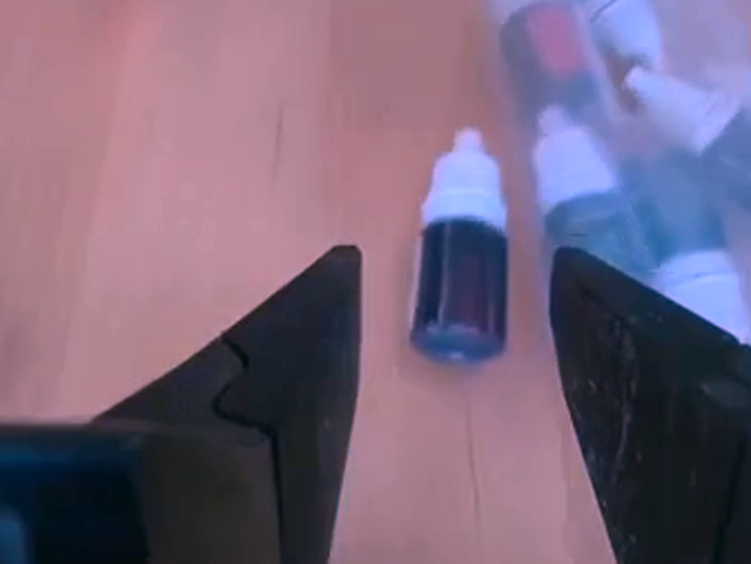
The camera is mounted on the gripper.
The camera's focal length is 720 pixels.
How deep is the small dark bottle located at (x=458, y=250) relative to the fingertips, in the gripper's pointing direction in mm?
30 millimetres.
